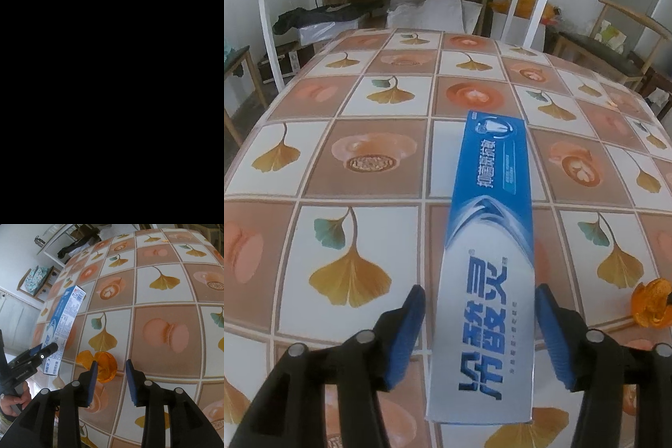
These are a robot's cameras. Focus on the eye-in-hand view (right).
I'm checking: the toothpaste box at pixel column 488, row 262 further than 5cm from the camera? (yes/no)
Yes
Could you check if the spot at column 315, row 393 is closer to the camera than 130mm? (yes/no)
Yes
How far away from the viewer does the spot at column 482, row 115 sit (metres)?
0.173m
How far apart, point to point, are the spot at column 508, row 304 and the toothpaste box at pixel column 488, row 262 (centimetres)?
2.2cm
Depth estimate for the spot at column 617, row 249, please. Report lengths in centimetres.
16.2cm
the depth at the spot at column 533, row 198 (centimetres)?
17.9cm
